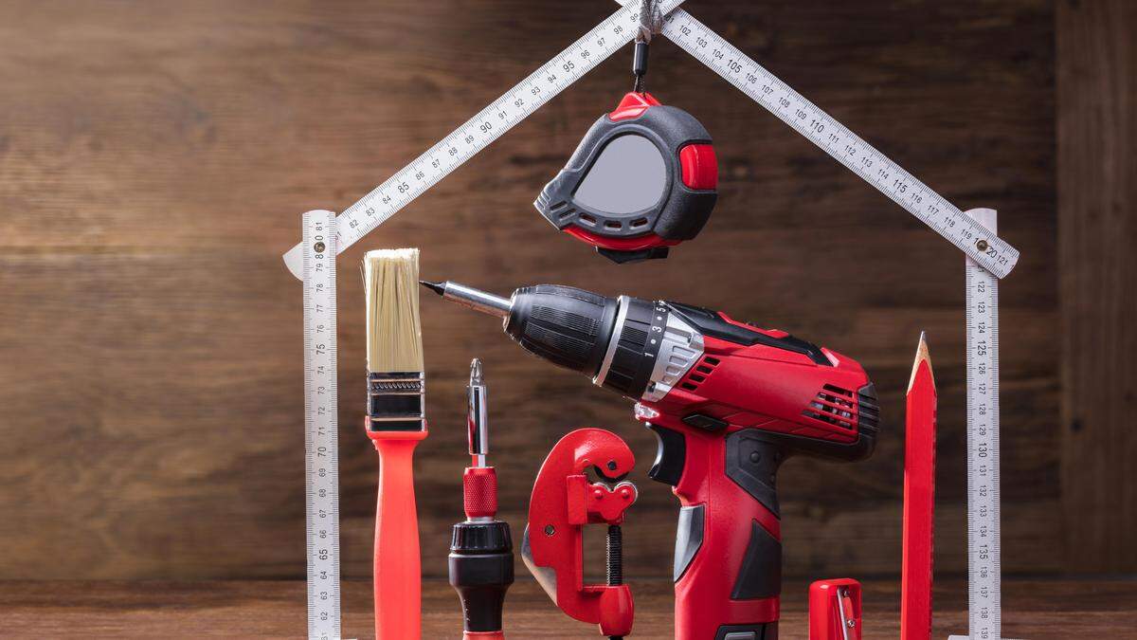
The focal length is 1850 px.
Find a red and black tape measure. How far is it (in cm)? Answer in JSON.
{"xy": [636, 181], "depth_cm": 90.0}
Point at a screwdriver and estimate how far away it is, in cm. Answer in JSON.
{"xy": [481, 528], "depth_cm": 88.7}
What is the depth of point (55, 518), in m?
1.238
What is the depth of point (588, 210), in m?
0.903
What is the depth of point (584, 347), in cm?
88.9
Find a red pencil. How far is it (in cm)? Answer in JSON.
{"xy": [919, 499], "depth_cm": 92.2}
